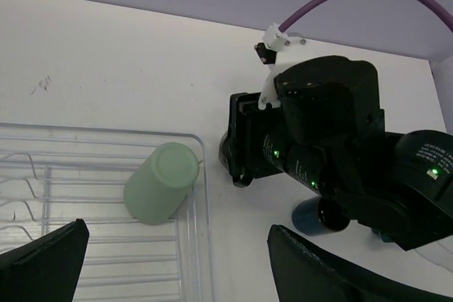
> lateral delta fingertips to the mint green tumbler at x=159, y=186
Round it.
3 cm to the left, more or less.
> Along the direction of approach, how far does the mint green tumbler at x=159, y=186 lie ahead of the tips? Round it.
Looks like 16 cm.
